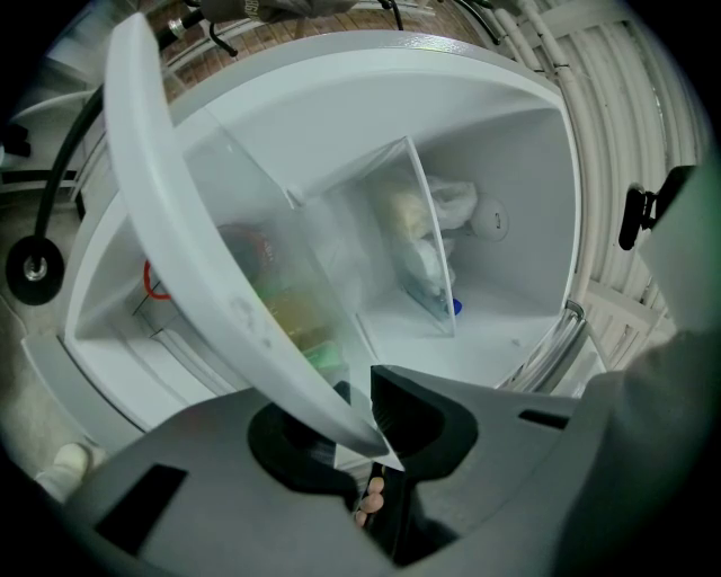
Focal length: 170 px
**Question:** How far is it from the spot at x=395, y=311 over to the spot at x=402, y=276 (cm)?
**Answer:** 12.2 cm

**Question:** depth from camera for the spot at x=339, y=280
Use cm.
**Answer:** 54.9 cm

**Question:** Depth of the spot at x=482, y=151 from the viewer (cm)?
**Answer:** 25.9 cm

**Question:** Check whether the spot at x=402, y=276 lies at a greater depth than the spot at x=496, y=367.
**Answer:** yes

